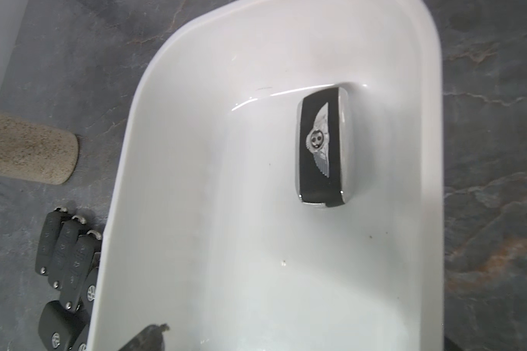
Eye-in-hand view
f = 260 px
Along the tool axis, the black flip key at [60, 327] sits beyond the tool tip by 9.4 cm.
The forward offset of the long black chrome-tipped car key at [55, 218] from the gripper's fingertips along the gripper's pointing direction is 16.9 cm.
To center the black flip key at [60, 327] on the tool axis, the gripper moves 21.3 cm to the left and 12.9 cm down.
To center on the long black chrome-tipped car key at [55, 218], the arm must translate left.
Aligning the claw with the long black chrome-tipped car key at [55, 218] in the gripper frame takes 25.4 cm to the left and 6.7 cm down.
